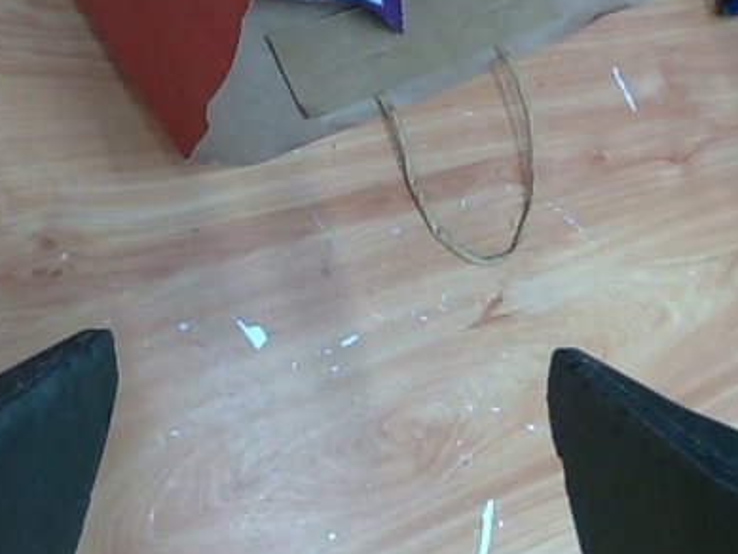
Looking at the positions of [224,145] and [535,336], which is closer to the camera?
[224,145]

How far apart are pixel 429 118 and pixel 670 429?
0.266m

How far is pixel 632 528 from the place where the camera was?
109mm

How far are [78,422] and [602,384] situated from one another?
0.089 meters

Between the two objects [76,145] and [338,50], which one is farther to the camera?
[338,50]

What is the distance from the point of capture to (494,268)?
1.162 ft

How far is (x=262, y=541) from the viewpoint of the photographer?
0.285 metres

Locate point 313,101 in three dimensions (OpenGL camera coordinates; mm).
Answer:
(-24, 76, -320)

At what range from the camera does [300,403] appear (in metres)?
0.300

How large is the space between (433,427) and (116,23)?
0.206 meters

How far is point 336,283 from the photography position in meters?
0.315

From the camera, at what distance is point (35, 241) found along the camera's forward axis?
0.860 ft

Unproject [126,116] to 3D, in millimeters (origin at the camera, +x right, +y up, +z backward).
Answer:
(-95, 63, -284)

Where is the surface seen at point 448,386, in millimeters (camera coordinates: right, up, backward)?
(35, -48, -333)

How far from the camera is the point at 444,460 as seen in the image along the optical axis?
1.073 ft

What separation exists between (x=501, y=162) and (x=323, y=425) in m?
0.156

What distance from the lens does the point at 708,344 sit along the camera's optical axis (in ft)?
1.355

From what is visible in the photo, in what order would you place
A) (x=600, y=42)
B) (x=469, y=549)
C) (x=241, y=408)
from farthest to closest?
(x=600, y=42) > (x=469, y=549) > (x=241, y=408)

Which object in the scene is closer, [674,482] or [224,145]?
[674,482]

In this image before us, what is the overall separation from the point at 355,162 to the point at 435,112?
5.2 cm

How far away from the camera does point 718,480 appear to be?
0.085 metres

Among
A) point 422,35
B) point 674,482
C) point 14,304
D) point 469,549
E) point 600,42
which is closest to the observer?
point 674,482

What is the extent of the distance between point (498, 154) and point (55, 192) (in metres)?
0.206
